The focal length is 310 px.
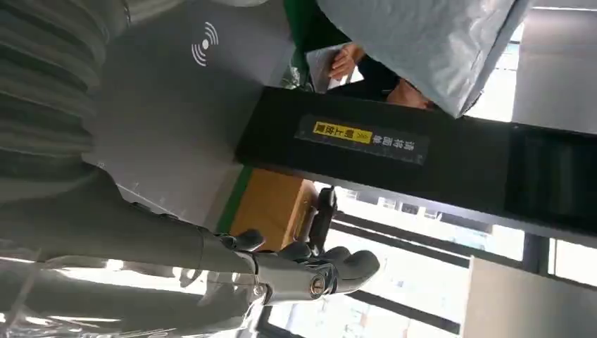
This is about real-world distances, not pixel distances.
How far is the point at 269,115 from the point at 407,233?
286.1 centimetres

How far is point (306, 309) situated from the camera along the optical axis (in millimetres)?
3025

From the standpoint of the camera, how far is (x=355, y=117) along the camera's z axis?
0.50 metres

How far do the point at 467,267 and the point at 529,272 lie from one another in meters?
0.49

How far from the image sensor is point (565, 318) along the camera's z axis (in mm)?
2234

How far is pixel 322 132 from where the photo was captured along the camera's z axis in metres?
0.50

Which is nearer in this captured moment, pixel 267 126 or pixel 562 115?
pixel 267 126

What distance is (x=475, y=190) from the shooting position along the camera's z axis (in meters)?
0.41

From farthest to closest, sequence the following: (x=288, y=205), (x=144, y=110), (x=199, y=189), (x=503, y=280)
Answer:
(x=503, y=280) > (x=288, y=205) > (x=199, y=189) > (x=144, y=110)

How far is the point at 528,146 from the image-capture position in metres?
0.42

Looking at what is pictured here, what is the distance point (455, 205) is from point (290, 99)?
1.041ft

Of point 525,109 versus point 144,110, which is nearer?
point 144,110

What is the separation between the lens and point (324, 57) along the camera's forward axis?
3.074 feet

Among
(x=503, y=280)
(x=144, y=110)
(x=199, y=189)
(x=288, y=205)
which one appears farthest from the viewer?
(x=503, y=280)

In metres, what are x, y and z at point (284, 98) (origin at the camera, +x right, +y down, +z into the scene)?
(-0.027, -0.131, 0.549)

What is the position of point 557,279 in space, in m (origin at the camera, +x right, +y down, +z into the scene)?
(2.005, 0.846, 2.342)

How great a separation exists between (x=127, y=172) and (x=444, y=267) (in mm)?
3119

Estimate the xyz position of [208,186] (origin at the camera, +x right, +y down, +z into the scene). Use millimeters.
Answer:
(-142, 25, 476)

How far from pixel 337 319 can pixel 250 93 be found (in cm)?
289.6

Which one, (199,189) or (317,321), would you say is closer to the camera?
(199,189)

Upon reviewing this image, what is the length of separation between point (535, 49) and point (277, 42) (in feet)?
12.57

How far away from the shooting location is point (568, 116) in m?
2.83

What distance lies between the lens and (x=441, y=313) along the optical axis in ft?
8.94
